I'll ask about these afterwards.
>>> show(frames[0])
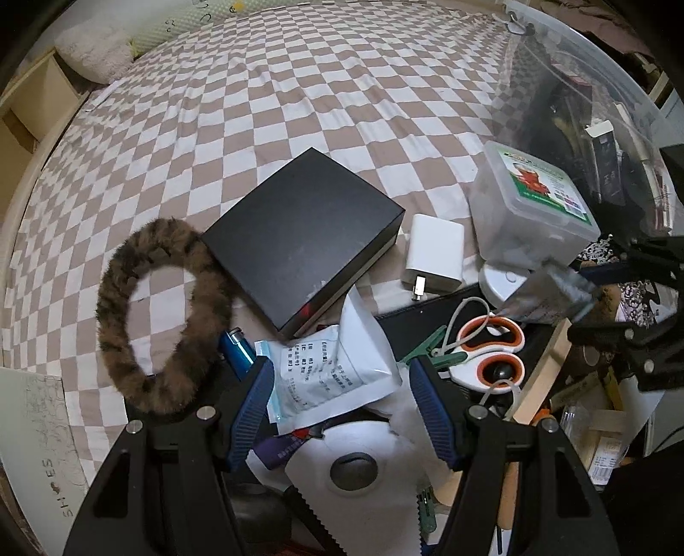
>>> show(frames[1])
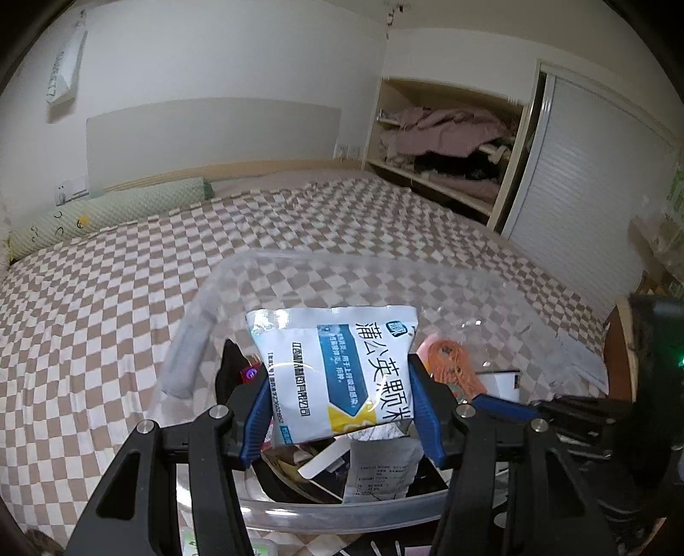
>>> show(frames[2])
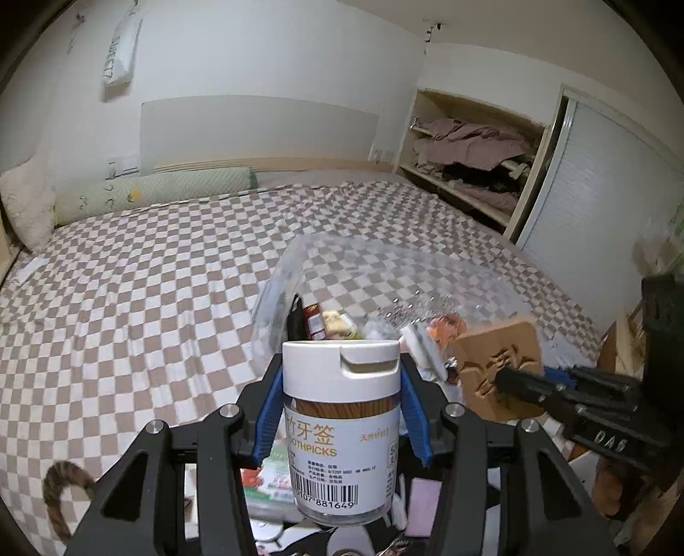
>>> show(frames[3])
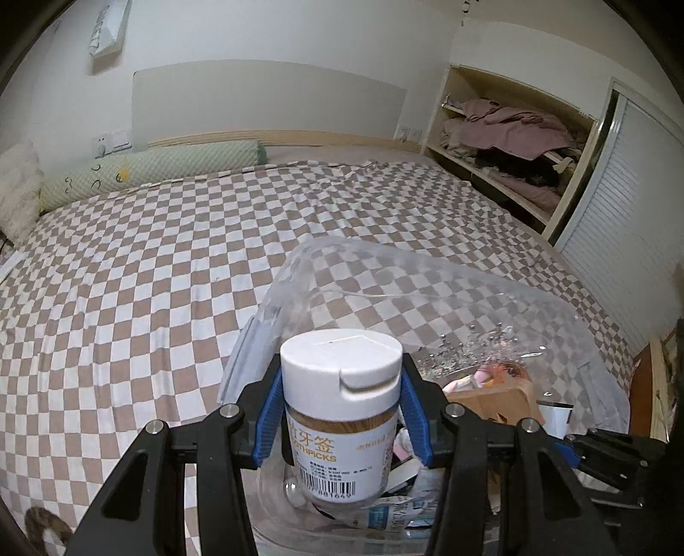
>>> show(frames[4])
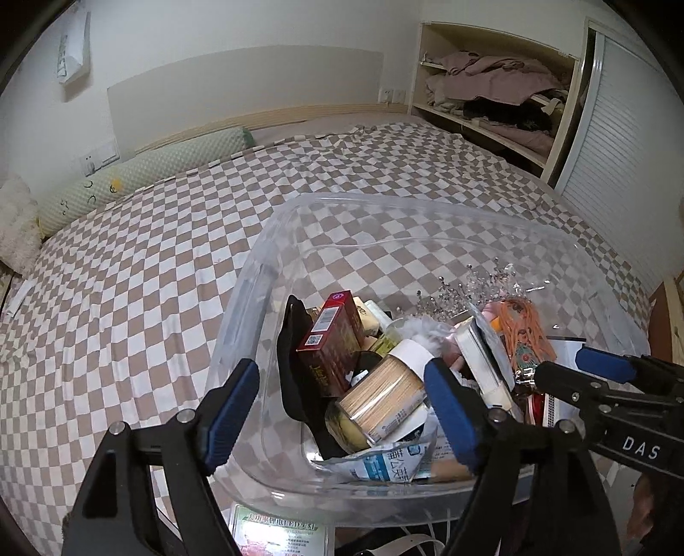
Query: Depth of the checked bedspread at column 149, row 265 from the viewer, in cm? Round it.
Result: about 44 cm
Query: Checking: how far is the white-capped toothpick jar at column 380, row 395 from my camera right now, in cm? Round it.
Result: about 19 cm
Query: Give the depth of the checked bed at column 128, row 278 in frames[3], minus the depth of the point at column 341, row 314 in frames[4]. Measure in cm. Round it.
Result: 16 cm
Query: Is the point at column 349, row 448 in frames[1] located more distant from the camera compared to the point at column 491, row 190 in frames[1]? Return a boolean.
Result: false
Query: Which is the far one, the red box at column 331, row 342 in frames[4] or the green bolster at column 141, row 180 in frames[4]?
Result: the green bolster
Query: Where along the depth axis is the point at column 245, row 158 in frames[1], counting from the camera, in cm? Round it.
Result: about 98 cm
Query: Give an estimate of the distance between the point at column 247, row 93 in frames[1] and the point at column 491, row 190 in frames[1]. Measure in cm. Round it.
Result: about 115 cm
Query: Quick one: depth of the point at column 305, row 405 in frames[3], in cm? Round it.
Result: about 9 cm
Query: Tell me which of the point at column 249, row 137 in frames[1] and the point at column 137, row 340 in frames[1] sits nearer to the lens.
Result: the point at column 137, row 340 in frames[1]
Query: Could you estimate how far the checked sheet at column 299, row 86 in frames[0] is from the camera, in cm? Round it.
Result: about 28 cm
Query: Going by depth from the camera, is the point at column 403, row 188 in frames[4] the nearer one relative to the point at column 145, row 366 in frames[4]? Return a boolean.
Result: false
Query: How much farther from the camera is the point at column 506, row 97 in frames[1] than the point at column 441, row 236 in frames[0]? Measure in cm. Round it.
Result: 47 cm
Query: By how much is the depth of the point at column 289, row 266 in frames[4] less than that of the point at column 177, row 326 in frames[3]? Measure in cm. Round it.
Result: 12 cm
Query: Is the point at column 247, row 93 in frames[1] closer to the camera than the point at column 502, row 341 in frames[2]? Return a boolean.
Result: false
